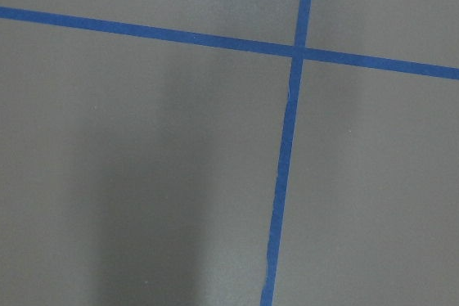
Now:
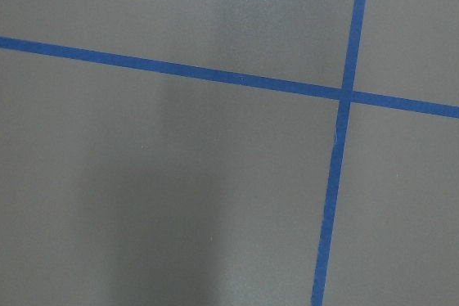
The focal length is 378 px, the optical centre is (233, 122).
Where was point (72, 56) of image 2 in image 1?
[23, 18]
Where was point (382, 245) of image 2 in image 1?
[336, 200]
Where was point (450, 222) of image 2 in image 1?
[403, 175]
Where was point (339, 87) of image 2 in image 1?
[292, 44]
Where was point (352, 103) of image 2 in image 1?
[304, 60]
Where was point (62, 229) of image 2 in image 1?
[17, 191]
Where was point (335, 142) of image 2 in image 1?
[288, 99]
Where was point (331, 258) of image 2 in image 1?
[286, 213]
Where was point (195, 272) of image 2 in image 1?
[151, 231]
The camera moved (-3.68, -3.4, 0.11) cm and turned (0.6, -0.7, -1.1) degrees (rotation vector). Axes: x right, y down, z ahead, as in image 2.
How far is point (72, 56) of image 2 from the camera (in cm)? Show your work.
In image 1: (23, 18)
Lens distortion: small
Corrected for the turn = (23, 18) rotated by (-0.6, 0.7, 1.1) degrees = (32, 19)
Shift in x = 32 − 72 = -40 px
Pixels from centre = 32 − 233 = -201 px
Depth = (focal length × move right − pixels from centre × move ahead) ÷ shift = (378 × (-3.68) − (-201) × 0.11) ÷ (-40) = (-1391.04 − (-22.11)) ÷ (-40) = -1368.93 ÷ (-40) = 34.2 cm
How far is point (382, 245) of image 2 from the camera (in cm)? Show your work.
In image 1: (336, 200)
Lens distortion: small
Corrected for the turn = (336, 200) rotated by (-0.6, 0.7, 1.1) degrees = (340, 206)
Shift in x = 340 − 382 = -42 px
Pixels from centre = 340 − 233 = 107 px
Depth = (focal length × move right − pixels from centre × move ahead) ÷ shift = (378 × (-3.68) − 107 × 0.11) ÷ (-42) = (-1391.04 − 11.77) ÷ (-42) = -1402.81 ÷ (-42) = 33.4 cm
